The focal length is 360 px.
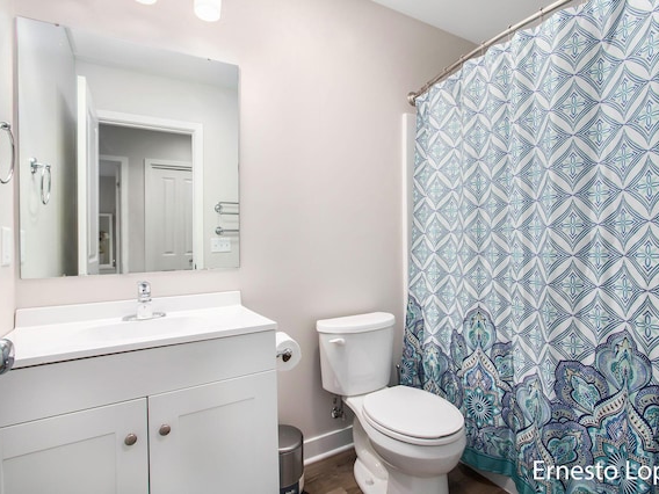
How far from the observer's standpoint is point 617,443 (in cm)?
114

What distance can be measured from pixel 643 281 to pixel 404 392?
1.04 metres

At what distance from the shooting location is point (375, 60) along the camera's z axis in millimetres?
2055

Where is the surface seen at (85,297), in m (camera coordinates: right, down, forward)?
(-0.93, 0.19, 1.39)

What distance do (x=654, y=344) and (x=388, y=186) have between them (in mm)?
1394

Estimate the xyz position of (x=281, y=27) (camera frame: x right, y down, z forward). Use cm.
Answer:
(-23, -107, 176)

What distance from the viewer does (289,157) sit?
1.80 meters

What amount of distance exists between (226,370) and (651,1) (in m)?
1.76

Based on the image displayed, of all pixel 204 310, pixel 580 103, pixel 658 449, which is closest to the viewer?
pixel 658 449

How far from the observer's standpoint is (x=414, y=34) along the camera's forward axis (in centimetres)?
219

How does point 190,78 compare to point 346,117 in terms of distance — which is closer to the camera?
point 190,78

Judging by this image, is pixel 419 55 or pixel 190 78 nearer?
pixel 190 78

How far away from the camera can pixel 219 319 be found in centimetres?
138

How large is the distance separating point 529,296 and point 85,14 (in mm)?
2036

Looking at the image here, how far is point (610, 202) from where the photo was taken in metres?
1.18

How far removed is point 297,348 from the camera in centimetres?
142

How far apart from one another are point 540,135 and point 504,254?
1.66 ft

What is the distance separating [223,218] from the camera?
5.38ft

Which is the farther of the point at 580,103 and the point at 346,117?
the point at 346,117

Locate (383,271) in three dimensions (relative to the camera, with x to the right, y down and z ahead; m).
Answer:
(0.32, 0.15, 2.11)

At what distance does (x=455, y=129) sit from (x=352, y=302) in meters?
1.05

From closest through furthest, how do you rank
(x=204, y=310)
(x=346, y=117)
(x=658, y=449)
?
(x=658, y=449), (x=204, y=310), (x=346, y=117)

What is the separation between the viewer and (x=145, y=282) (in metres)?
1.43
